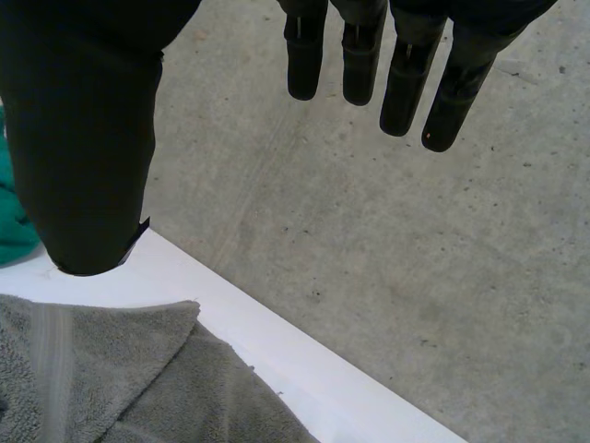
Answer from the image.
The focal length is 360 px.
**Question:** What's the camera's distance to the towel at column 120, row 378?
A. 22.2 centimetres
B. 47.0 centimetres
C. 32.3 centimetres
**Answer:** C

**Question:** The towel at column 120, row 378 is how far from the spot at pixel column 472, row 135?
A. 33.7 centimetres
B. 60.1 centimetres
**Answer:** B

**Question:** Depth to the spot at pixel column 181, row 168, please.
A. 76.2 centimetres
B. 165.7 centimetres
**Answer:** A

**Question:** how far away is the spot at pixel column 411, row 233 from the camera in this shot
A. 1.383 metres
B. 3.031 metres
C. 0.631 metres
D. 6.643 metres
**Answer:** C

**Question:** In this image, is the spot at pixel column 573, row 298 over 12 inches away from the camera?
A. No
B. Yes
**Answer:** B

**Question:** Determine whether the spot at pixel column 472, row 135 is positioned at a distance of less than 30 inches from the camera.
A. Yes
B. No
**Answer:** A

